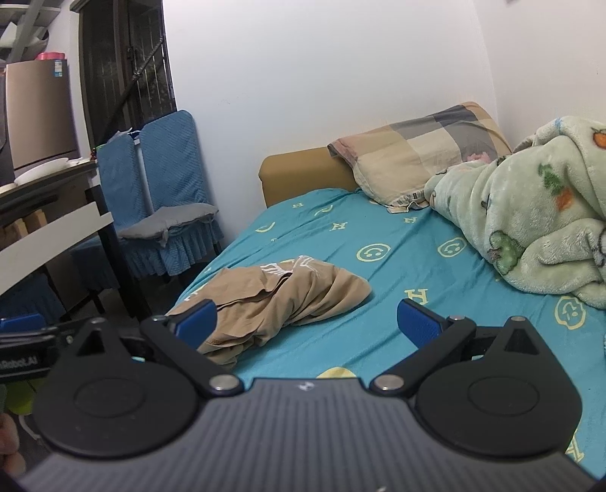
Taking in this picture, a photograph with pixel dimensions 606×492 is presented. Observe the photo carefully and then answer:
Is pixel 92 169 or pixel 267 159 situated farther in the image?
pixel 267 159

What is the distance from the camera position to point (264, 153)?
4.161ft

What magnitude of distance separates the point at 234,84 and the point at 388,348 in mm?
1282

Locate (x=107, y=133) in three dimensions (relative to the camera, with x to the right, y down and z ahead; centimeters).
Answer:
(-134.8, -69.4, 145.4)

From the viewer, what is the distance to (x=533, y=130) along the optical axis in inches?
29.44

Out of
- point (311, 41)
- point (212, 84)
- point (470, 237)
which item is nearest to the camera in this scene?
point (470, 237)

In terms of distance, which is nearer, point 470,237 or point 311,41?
point 470,237

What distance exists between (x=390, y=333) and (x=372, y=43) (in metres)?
1.173

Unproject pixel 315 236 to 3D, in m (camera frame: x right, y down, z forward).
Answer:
(0.021, 0.001, 0.731)

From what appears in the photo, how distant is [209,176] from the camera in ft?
4.500

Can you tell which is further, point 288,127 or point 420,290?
point 288,127

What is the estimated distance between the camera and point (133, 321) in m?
1.206

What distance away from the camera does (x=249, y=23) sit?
1.036 metres

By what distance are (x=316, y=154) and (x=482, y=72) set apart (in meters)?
0.882

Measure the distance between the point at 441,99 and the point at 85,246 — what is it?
1.866m

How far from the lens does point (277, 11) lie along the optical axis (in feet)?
3.263

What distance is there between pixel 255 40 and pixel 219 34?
203 mm

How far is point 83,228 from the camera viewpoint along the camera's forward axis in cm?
62.6

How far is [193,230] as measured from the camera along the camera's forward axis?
3.851 feet

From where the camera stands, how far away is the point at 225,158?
1.316 meters

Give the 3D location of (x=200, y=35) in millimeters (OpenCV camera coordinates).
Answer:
(-547, -1023, 1089)

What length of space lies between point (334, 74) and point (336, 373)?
1.163m

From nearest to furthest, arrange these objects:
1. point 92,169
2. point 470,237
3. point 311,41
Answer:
1. point 470,237
2. point 92,169
3. point 311,41
